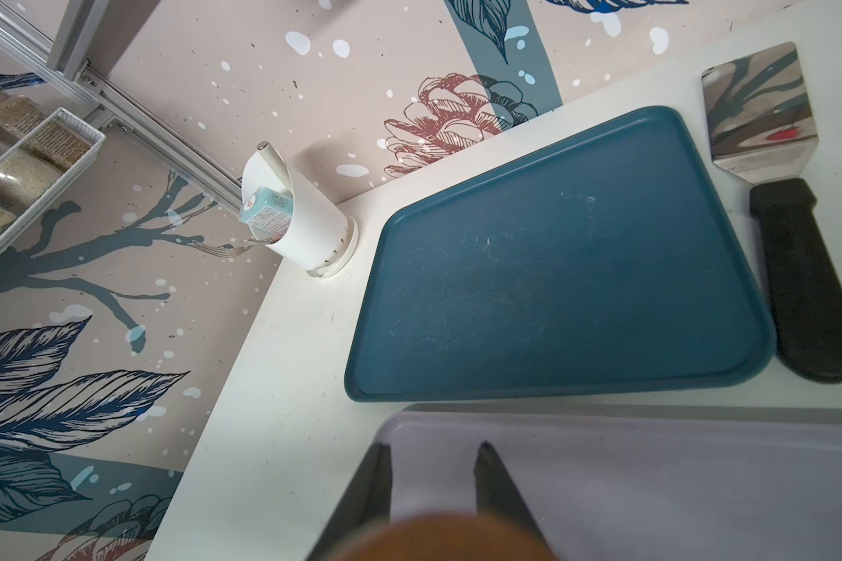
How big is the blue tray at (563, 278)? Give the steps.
Real size ≈ 38.9 cm
Edges: (373, 263), (738, 244)
Apparent size = √((738 − 373)² + (263 − 244)²) = 365 px
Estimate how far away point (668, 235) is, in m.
0.28
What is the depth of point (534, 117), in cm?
46.8
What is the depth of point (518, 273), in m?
0.34
